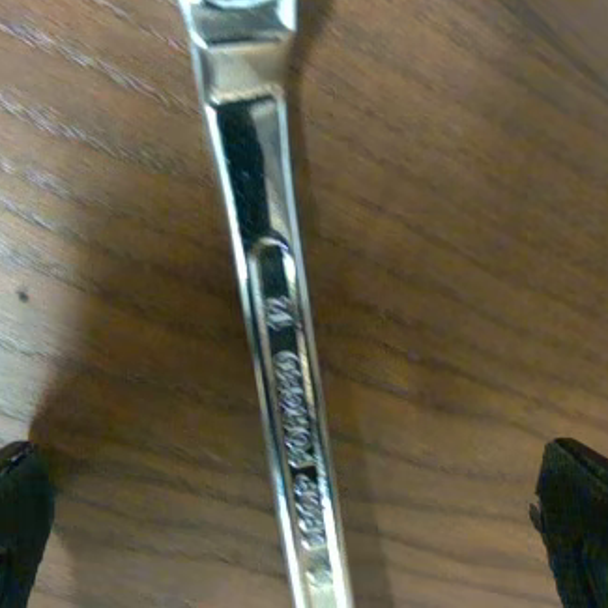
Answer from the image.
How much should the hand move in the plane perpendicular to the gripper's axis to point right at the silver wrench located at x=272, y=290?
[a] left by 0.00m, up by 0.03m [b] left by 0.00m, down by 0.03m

[a]

